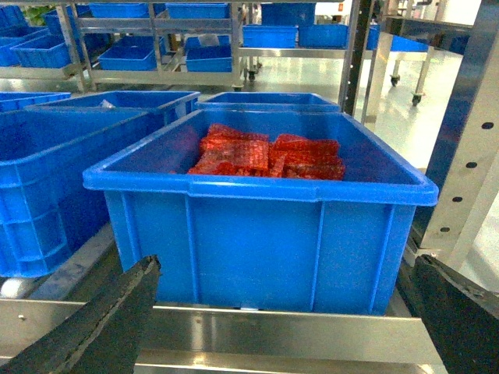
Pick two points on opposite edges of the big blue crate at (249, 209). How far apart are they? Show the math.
Physical span ≈ 30.7 cm
Edges: (107, 203), (412, 216)
Span in the image = √((412 − 107)² + (216 − 203)²) = 305 px
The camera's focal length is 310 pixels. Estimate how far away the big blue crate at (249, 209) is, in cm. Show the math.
Distance = focal length × physical span / span in the image = 310 × 30.7 / 305 = 31.2 cm
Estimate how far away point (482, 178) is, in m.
0.38
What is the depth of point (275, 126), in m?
0.74
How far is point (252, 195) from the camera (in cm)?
29.3
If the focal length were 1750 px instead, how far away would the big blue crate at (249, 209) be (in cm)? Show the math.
Distance = focal length × physical span / span in the image = 1750 × 30.7 / 305 = 176.1 cm
